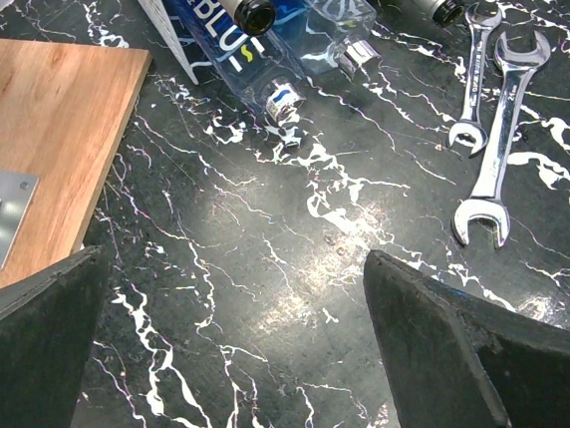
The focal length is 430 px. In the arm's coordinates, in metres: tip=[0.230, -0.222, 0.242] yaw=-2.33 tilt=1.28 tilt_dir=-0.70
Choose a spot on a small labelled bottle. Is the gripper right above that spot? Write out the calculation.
Small labelled bottle: pixel (244, 0)
Where the gripper would land: (285, 333)
Offset right in the picture ≈ -0.008 m
Offset up in the picture ≈ 0.198 m
Picture right, in the arm's axes = (cos(yaw), sin(yaw)) = (cos(-2.33), sin(-2.33)) = (-0.688, -0.725)
Picture up, in the arm's axes = (-sin(yaw), cos(yaw)) = (0.725, -0.688)
Move = offset right × picture right + offset up × picture up = -0.008 × (-0.688, -0.725) + 0.198 × (0.725, -0.688) = (0.149, -0.130) m
Goal = tip + move = (0.230, -0.222) + (0.149, -0.130) = (0.379, -0.352) m
Length of the move = √(0.149² + (-0.130)²) = 0.198 m
Lined up (within 0.02 m)? 0.198 ≥ 0.02, so no
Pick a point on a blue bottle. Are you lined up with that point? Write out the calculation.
Blue bottle: pixel (259, 70)
Where the gripper would land: (285, 333)
Offset right in the picture ≈ -0.009 m
Offset up in the picture ≈ 0.211 m
Picture right, in the arm's axes = (cos(yaw), sin(yaw)) = (cos(-2.33), sin(-2.33)) = (-0.688, -0.725)
Picture up, in the arm's axes = (-sin(yaw), cos(yaw)) = (0.725, -0.688)
Move = offset right × picture right + offset up × picture up = -0.009 × (-0.688, -0.725) + 0.211 × (0.725, -0.688) = (0.159, -0.139) m
Goal = tip + move = (0.230, -0.222) + (0.159, -0.139) = (0.389, -0.361) m
Length of the move = √(0.159² + (-0.139)²) = 0.211 m
Lined up (within 0.02 m)? 0.211 ≥ 0.02, so no
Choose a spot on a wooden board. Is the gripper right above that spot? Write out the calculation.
Wooden board: pixel (42, 112)
Where the gripper would land: (285, 333)
Offset right in the picture ≈ -0.258 m
Offset up in the picture ≈ 0.237 m
Picture right, in the arm's axes = (cos(yaw), sin(yaw)) = (cos(-2.33), sin(-2.33)) = (-0.688, -0.725)
Picture up, in the arm's axes = (-sin(yaw), cos(yaw)) = (0.725, -0.688)
Move = offset right × picture right + offset up × picture up = -0.258 × (-0.688, -0.725) + 0.237 × (0.725, -0.688) = (0.349, 0.024) m
Goal = tip + move = (0.230, -0.222) + (0.349, 0.024) = (0.579, -0.198) m
Length of the move = √(0.349² + 0.024²) = 0.350 m
Lined up (within 0.02 m)? 0.350 ≥ 0.02, so no
